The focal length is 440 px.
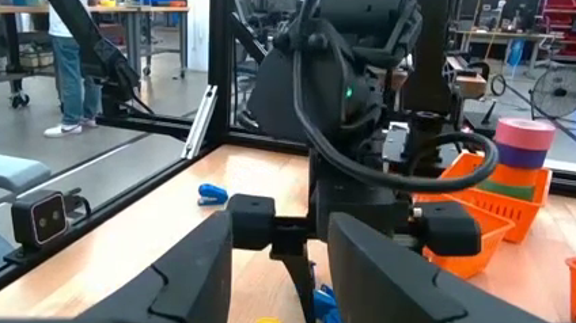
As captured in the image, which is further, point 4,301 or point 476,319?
point 4,301

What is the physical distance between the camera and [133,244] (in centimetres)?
46.2

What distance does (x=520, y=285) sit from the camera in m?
0.451

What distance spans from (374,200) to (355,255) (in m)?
0.198

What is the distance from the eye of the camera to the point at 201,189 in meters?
0.571

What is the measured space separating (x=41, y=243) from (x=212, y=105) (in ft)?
1.378

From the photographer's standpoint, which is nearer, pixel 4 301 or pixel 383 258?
pixel 383 258

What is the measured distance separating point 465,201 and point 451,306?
517 millimetres

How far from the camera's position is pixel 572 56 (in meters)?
4.084

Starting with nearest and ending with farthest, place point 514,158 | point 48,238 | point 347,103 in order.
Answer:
point 347,103
point 48,238
point 514,158

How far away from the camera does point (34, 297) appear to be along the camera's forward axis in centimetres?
36.4

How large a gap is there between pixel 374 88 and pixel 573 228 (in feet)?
1.431

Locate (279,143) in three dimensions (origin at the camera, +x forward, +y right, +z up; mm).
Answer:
(794, -18, 33)

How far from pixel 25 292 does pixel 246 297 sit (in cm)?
19.8

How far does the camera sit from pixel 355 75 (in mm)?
276

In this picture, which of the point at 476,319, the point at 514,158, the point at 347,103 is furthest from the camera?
the point at 514,158

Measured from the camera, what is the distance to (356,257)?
0.087 m

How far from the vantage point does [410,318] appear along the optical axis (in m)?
0.067

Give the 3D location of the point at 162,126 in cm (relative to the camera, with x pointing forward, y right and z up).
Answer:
(83.9, -24.6, 6.7)

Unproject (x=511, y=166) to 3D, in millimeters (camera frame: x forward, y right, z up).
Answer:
(530, 255, -5)

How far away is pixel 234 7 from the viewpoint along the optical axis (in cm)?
76.0

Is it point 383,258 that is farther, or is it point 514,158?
point 514,158

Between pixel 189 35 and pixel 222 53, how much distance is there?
3629mm
